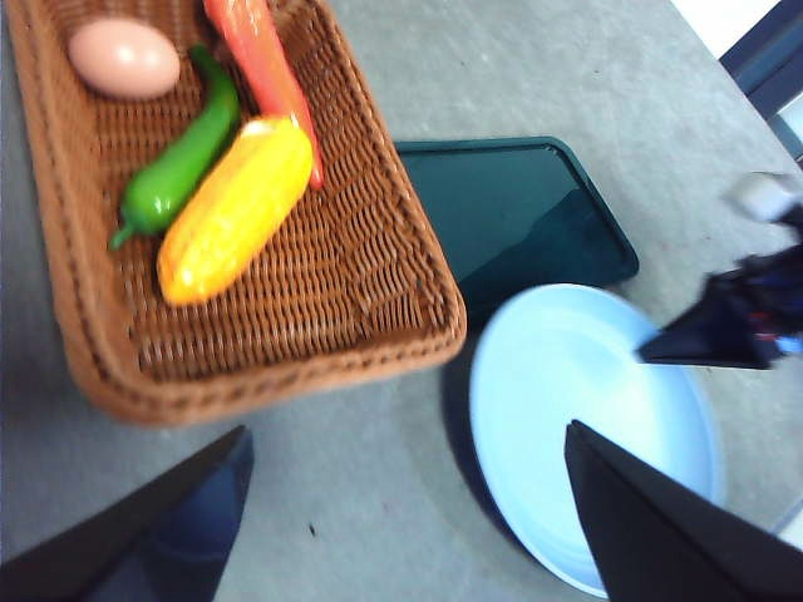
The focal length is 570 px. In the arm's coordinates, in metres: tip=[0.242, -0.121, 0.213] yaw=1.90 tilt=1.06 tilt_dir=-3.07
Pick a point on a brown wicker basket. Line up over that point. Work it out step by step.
Brown wicker basket: at (390, 315)
Spot straight below the gripper: (242, 599)
Error right in the picture ≈ 0.056 m
Error up in the picture ≈ 0.154 m
Picture right, in the arm's axes = (cos(yaw), sin(yaw)) = (cos(1.90), sin(1.90)) = (-0.323, 0.946)
Picture up, in the arm's axes = (-sin(yaw), cos(yaw)) = (-0.946, -0.323)
Move = error right * picture right + error up * picture up = 0.056 * (-0.323, 0.946) + 0.154 * (-0.946, -0.323) = (-0.164, 0.003) m
New position = tip + move = (0.242, -0.121) + (-0.164, 0.003) = (0.078, -0.118) m
Length of the move = sqrt((-0.164)^2 + 0.003^2) = 0.164 m
Lined up to begin with (within 0.02 m)? 0.164 >= 0.02, so no
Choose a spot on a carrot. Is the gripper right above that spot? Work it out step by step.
Carrot: at (270, 75)
Spot straight below the gripper: (242, 599)
Error right in the picture ≈ -0.046 m, after correcting for the viewing angle (in raw pixels, the point is right of the landing spot)
Error up in the picture ≈ 0.292 m
Picture right, in the arm's axes = (cos(yaw), sin(yaw)) = (cos(1.90), sin(1.90)) = (-0.323, 0.946)
Picture up, in the arm's axes = (-sin(yaw), cos(yaw)) = (-0.946, -0.323)
Move = error right * picture right + error up * picture up = -0.046 * (-0.323, 0.946) + 0.292 * (-0.946, -0.323) = (-0.261, -0.138) m
New position = tip + move = (0.242, -0.121) + (-0.261, -0.138) = (-0.019, -0.259) m
Length of the move = sqrt((-0.261)^2 + (-0.138)^2) = 0.295 m
Lined up (within 0.02 m)? 0.295 >= 0.02, so no
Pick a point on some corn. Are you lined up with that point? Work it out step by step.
Corn: at (236, 207)
Spot straight below the gripper: (242, 599)
Error right in the picture ≈ -0.046 m
Error up in the picture ≈ 0.173 m
Picture right, in the arm's axes = (cos(yaw), sin(yaw)) = (cos(1.90), sin(1.90)) = (-0.323, 0.946)
Picture up, in the arm's axes = (-sin(yaw), cos(yaw)) = (-0.946, -0.323)
Move = error right * picture right + error up * picture up = -0.046 * (-0.323, 0.946) + 0.173 * (-0.946, -0.323) = (-0.149, -0.099) m
New position = tip + move = (0.242, -0.121) + (-0.149, -0.099) = (0.093, -0.220) m
Length of the move = sqrt((-0.149)^2 + (-0.099)^2) = 0.179 m
Lined up (within 0.02 m)? 0.179 >= 0.02, so no
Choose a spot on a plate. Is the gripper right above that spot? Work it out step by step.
Plate: at (577, 401)
Spot straight below the gripper: (242, 599)
Error right in the picture ≈ 0.216 m
Error up in the picture ≈ 0.143 m
Picture right, in the arm's axes = (cos(yaw), sin(yaw)) = (cos(1.90), sin(1.90)) = (-0.323, 0.946)
Picture up, in the arm's axes = (-sin(yaw), cos(yaw)) = (-0.946, -0.323)
Move = error right * picture right + error up * picture up = 0.216 * (-0.323, 0.946) + 0.143 * (-0.946, -0.323) = (-0.205, 0.158) m
New position = tip + move = (0.242, -0.121) + (-0.205, 0.158) = (0.037, 0.037) m
Length of the move = sqrt((-0.205)^2 + 0.158^2) = 0.259 m
Lined up (within 0.02 m)? 0.259 >= 0.02, so no
